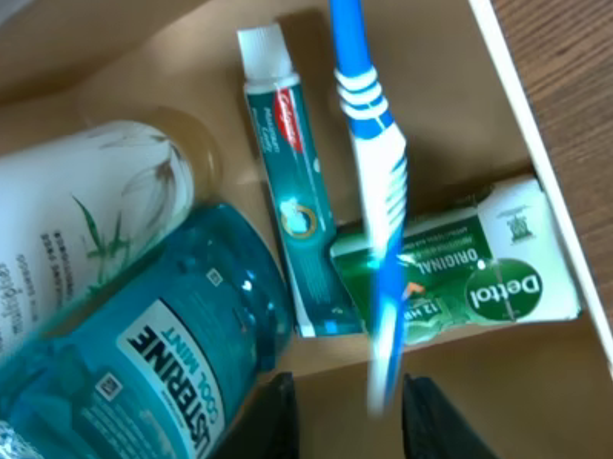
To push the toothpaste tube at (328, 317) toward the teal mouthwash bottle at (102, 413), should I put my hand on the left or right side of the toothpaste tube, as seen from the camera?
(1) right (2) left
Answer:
1
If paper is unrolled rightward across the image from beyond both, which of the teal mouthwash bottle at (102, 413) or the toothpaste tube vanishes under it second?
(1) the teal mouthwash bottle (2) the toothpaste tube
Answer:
2
